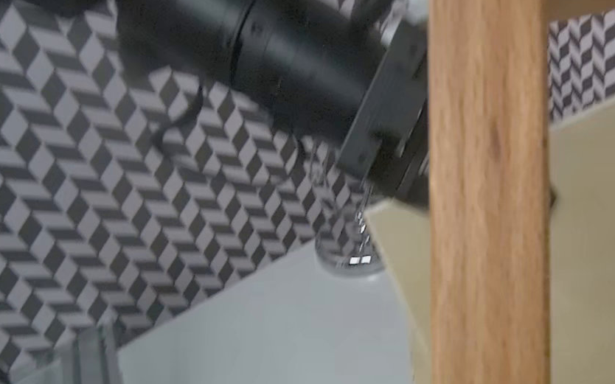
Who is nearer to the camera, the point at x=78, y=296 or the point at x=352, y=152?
point at x=352, y=152
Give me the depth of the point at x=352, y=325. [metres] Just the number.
0.566
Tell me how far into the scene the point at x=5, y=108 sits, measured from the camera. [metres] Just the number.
0.634
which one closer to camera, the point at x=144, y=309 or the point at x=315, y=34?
point at x=315, y=34
